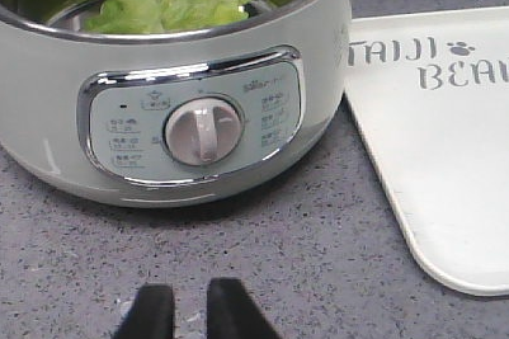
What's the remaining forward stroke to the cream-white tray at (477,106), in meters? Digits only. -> 0.328
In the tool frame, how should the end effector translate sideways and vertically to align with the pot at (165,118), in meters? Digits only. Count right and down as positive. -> -0.007, 0.021
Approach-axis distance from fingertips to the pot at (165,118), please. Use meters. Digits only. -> 0.195
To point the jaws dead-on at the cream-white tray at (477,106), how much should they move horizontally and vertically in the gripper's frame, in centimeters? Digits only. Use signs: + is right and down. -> 21.3, 5.4
